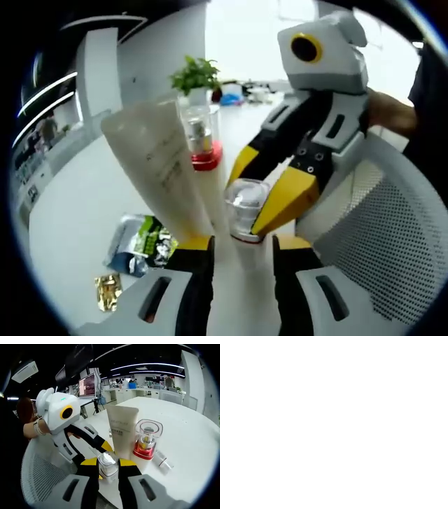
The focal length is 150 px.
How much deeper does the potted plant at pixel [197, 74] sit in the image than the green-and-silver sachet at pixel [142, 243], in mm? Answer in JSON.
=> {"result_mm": 596}
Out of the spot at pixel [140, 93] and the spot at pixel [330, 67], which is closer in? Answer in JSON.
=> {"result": "spot at pixel [330, 67]"}
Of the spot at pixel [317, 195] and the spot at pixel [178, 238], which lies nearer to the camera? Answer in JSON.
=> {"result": "spot at pixel [317, 195]"}
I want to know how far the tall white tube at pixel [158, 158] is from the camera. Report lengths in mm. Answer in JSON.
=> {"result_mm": 70}
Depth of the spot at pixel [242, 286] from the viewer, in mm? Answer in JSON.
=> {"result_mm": 138}
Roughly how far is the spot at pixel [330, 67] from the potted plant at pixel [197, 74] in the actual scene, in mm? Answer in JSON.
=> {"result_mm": 944}
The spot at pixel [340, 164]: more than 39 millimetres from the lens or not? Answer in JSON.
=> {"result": true}
